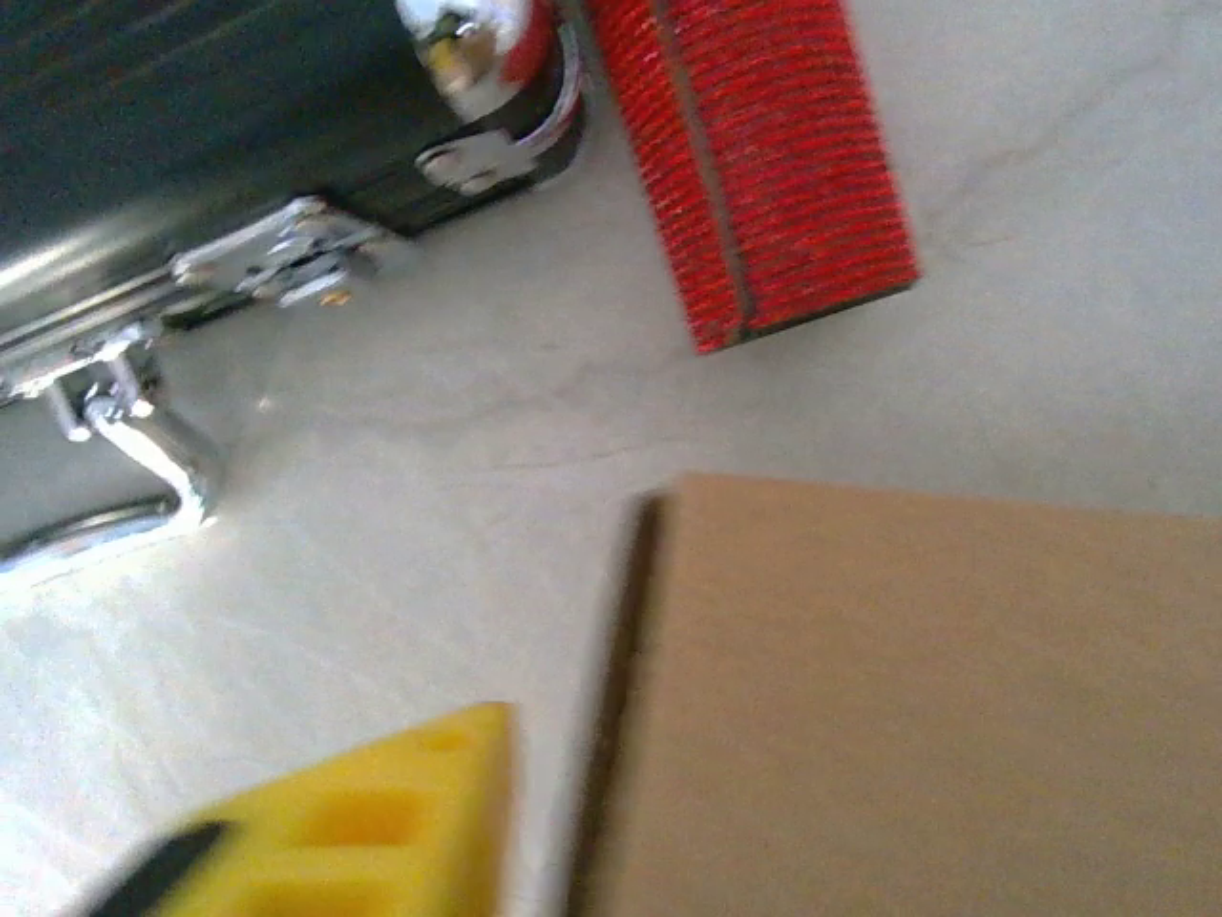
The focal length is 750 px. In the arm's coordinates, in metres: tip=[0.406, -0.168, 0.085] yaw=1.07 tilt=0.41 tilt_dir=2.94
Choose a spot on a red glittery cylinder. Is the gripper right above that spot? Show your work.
Red glittery cylinder: pixel (745, 100)
Going straight down, the gripper lands at: (645, 609)
Error right in the picture ≈ 0.018 m
Error up in the picture ≈ 0.086 m
Picture right, in the arm's axes = (cos(yaw), sin(yaw)) = (cos(1.07), sin(1.07)) = (0.480, 0.877)
Picture up, in the arm's axes = (-sin(yaw), cos(yaw)) = (-0.877, 0.480)
Move = error right · picture right + error up · picture up = 0.018 · (0.480, 0.877) + 0.086 · (-0.877, 0.480) = (-0.067, 0.057) m
New position = tip + move = (0.406, -0.168) + (-0.067, 0.057) = (0.339, -0.111) m
Distance to move = √((-0.067)² + 0.057²) = 0.088 m
Lined up (within 0.02 m)? 0.088 ≥ 0.02, so no
